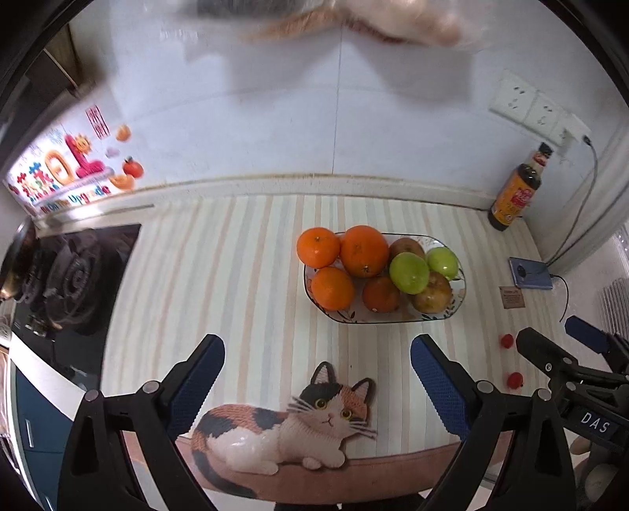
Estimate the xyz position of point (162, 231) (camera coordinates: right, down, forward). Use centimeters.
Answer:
(-33.0, -7.6, 43.9)

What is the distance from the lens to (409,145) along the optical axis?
0.37 m

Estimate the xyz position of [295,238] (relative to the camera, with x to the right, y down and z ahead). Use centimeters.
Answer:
(-3.8, -5.1, 43.1)

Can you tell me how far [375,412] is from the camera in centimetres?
29.2

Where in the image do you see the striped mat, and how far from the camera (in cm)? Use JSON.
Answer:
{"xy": [219, 274], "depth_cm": 39.4}

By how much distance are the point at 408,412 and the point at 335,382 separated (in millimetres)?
120

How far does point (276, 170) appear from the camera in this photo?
44.0cm

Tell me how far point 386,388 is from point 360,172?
0.39 metres

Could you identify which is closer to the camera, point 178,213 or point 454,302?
point 454,302

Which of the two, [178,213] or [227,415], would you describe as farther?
[178,213]

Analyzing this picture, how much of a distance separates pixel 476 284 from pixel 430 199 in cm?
20.9

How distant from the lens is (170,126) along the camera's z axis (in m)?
0.32

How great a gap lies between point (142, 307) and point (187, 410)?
1.306 feet

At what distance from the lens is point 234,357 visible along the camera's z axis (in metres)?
0.33

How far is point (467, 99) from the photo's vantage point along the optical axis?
0.26m

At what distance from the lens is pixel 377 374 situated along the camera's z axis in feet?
1.05

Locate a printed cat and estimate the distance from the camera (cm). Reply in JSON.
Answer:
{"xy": [291, 428], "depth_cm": 28.2}

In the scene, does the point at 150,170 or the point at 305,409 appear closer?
the point at 305,409

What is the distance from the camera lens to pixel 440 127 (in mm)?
326
